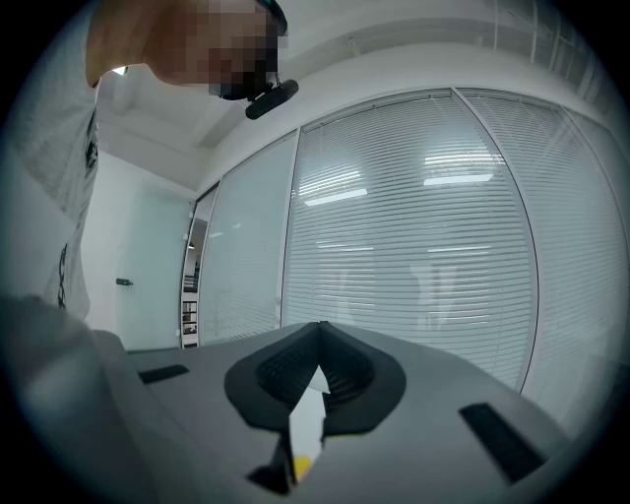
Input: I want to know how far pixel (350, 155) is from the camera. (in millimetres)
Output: 677
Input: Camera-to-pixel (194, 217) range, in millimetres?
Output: 1754
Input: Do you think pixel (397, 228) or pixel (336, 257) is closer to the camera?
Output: pixel (397, 228)
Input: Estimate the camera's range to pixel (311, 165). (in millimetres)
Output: 787
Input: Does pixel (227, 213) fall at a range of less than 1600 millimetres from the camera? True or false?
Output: true
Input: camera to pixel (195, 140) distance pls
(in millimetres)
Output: 1659
